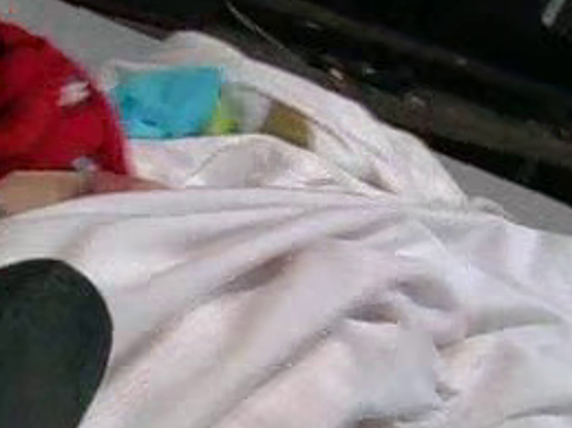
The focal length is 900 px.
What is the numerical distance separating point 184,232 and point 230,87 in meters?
0.301

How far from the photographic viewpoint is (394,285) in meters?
0.229

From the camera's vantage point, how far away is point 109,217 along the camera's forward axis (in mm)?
210

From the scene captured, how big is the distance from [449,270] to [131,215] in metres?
0.106

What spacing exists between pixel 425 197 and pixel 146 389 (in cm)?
40.3

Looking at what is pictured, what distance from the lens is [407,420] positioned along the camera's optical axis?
226 mm

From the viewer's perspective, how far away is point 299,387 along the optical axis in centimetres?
19.7

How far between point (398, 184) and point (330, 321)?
1.020ft

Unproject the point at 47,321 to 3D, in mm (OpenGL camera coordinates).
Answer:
(-24, -11, -89)

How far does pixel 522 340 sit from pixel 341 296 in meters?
0.083

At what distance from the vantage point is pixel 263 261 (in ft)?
0.698

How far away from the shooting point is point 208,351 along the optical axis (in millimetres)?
189

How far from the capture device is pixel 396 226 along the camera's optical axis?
262 millimetres

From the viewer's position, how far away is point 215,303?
0.199m

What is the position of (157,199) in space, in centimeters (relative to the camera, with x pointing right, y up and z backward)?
(-3.2, 0.3, -22.6)

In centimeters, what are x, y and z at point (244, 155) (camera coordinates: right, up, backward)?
(-2.1, 2.9, -44.9)

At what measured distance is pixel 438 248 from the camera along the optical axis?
276 mm
